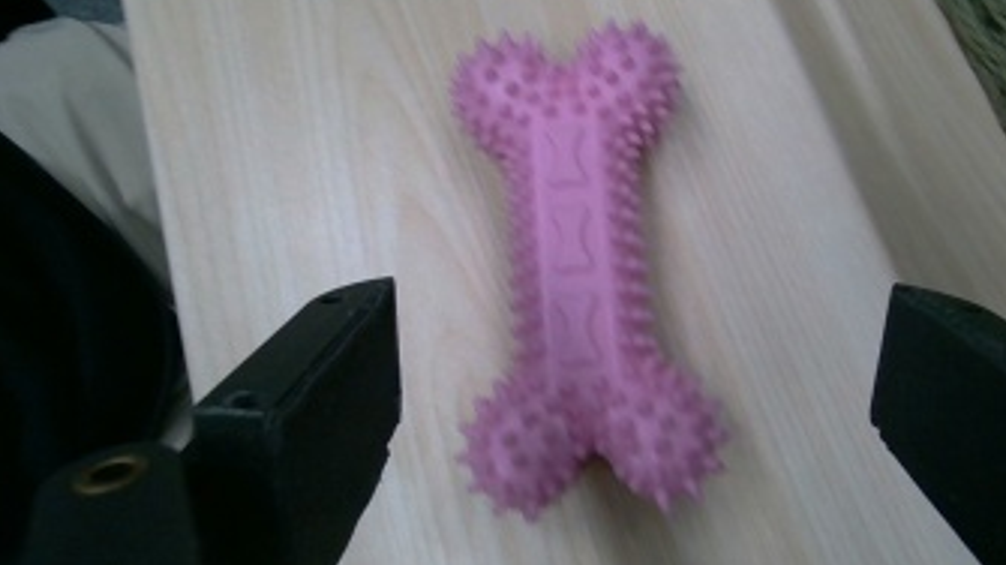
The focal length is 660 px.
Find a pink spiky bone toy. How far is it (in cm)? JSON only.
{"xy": [593, 395], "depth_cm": 13.9}
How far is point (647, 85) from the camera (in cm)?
16.0
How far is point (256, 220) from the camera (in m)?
0.19
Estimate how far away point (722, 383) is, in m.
0.17
